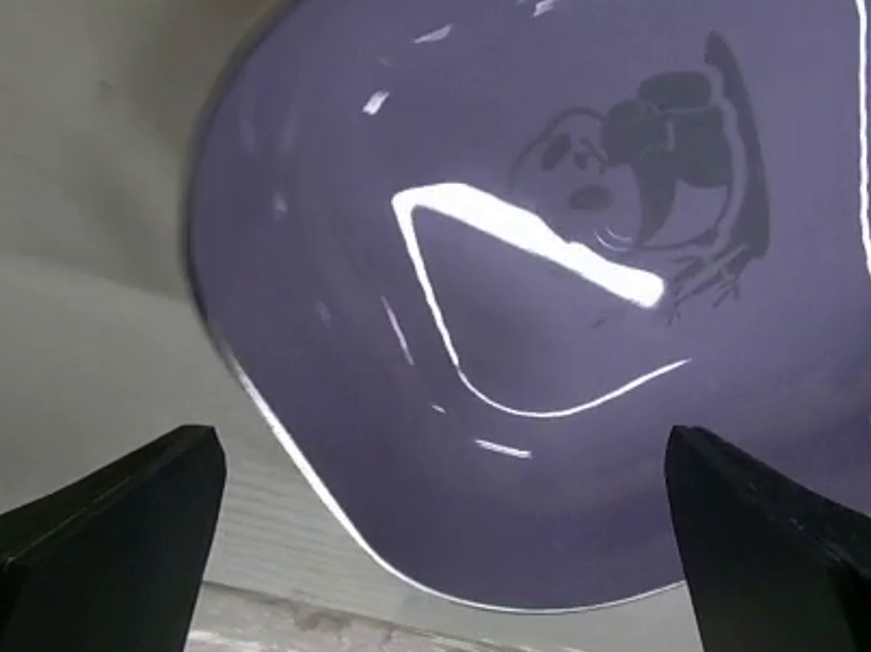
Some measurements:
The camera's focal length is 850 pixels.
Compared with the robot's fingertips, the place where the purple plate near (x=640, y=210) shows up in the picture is higher.
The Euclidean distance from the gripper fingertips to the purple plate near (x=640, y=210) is 6 cm.
